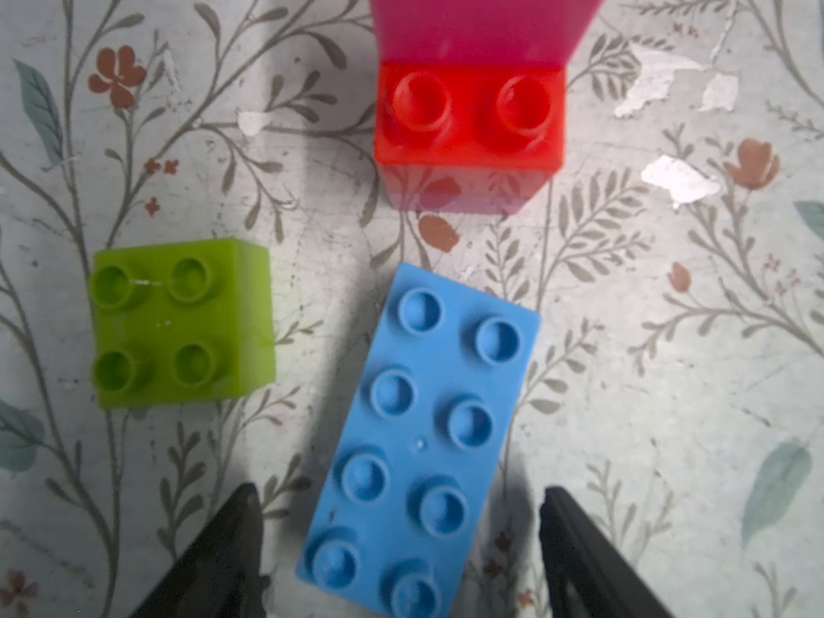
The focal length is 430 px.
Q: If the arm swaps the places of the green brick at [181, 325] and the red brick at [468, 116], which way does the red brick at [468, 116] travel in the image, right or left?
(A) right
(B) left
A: B
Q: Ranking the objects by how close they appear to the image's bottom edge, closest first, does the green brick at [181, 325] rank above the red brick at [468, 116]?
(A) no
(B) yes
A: B
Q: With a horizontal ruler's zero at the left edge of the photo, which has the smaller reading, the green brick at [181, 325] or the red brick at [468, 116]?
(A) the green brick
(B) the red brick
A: A
